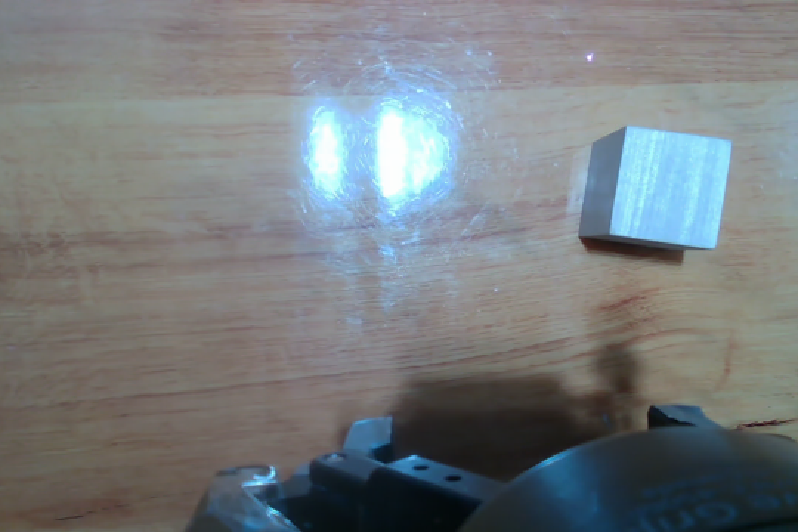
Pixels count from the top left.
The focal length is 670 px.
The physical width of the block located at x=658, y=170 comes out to 7.6 cm.
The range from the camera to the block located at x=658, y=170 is 36.7 cm.
